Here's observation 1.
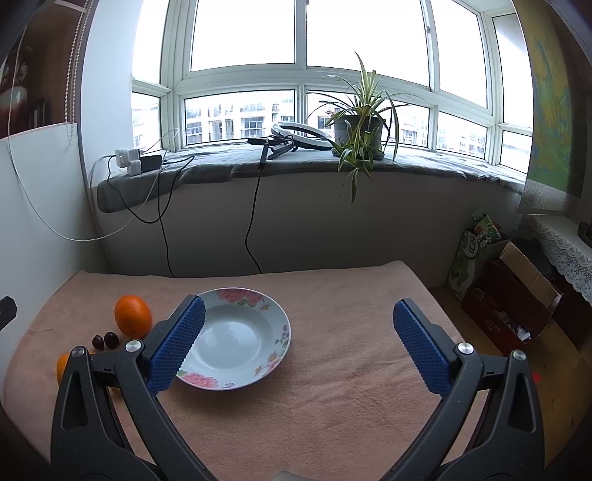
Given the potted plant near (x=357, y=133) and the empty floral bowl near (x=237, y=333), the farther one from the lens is the potted plant.
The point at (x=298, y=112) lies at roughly 114 cm from the camera.
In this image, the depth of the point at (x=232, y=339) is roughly 29 cm.
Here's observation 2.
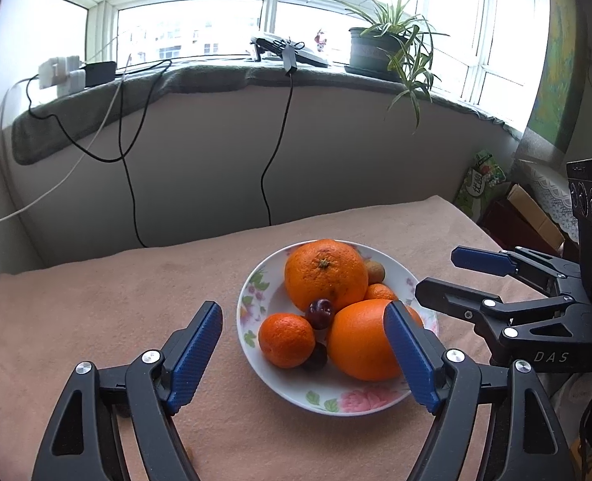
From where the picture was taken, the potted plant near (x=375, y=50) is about 41 cm away.
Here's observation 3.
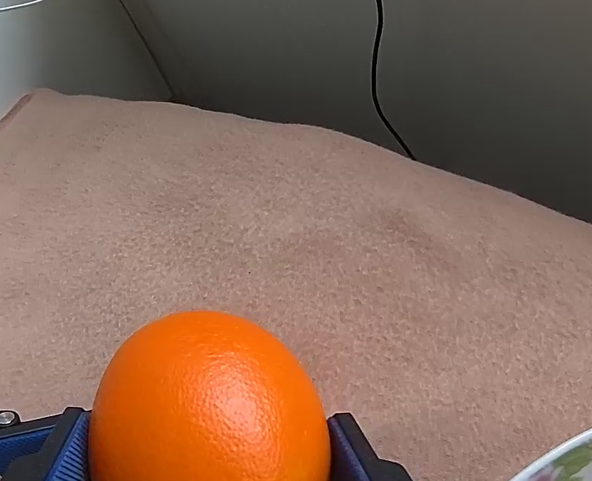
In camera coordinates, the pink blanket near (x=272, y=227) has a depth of 19 cm.
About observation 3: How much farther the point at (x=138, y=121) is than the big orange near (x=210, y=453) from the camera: 17 cm.
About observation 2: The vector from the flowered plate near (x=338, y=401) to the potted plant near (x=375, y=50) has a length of 59 cm.
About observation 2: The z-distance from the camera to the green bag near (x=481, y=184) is 66 cm.
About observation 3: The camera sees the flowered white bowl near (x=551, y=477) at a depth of 9 cm.
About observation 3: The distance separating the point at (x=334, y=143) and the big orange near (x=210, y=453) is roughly 16 cm.
